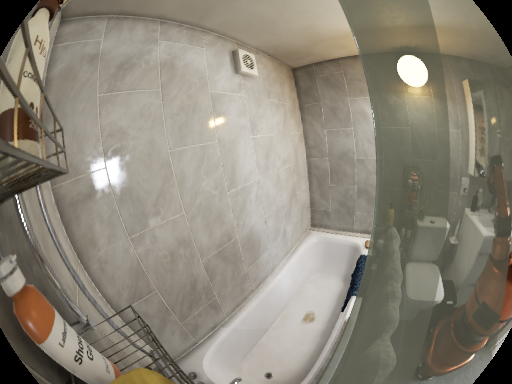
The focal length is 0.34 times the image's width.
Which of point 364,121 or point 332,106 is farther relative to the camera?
point 332,106

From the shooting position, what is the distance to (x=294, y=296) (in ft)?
4.50

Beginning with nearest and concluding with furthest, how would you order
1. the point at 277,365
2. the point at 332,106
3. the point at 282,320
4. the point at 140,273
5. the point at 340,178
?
the point at 140,273 → the point at 277,365 → the point at 282,320 → the point at 332,106 → the point at 340,178

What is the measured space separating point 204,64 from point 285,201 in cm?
107.3

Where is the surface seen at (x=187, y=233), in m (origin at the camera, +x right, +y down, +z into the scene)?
(-0.290, 0.176, 0.686)

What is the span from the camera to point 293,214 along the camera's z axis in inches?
57.36

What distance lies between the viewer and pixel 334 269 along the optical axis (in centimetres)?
151.2

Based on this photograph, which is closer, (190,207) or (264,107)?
(190,207)

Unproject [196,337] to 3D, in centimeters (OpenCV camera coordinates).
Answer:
(-33.0, 80.6, 69.0)

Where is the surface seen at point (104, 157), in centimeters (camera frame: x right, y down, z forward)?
(-49.2, -11.2, 40.9)

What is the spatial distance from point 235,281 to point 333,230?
3.836 ft

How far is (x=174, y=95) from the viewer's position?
58.3 cm

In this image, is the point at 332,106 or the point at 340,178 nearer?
the point at 332,106

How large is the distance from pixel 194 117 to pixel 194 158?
18.2 centimetres

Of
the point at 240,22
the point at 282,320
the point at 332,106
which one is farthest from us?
the point at 332,106

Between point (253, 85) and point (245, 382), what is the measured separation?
191.4cm

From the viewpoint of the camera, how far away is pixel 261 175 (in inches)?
42.16

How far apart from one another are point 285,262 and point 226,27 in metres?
1.68

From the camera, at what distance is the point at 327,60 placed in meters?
1.14

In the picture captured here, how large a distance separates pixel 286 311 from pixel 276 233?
72.3 centimetres

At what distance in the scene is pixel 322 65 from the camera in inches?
46.55

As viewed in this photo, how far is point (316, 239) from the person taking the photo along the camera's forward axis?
1.60m

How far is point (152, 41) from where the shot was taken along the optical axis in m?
0.44
